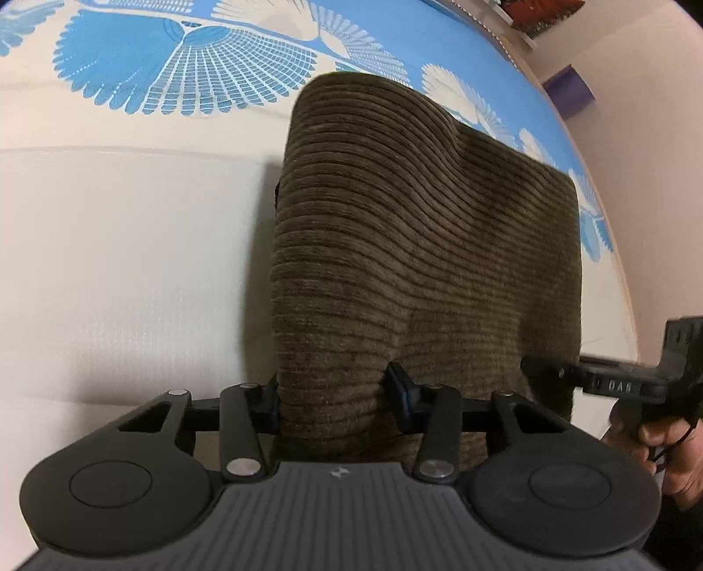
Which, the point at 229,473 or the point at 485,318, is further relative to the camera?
the point at 485,318

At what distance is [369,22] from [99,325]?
57.0 centimetres

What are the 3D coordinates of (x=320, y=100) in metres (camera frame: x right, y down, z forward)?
(-0.011, -0.093, 0.140)

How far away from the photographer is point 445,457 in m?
0.063

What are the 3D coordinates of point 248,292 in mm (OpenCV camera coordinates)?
(-58, 0, 197)

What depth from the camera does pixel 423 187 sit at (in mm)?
163

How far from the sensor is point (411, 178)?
15.6 centimetres

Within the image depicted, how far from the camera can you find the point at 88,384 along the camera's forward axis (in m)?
0.131

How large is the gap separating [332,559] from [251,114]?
283 millimetres

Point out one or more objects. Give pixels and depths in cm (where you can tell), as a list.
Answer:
- bed (123, 264): 15.9 cm
- brown corduroy pants (422, 246)

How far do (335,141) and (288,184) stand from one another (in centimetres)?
3.0

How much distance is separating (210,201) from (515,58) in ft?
4.797

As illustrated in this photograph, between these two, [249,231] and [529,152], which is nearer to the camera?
[249,231]

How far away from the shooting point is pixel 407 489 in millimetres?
55

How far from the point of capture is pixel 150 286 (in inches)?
6.50

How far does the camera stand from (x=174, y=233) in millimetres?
181

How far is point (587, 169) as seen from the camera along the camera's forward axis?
828 millimetres

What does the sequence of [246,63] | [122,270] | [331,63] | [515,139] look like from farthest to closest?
[515,139] > [331,63] > [246,63] > [122,270]
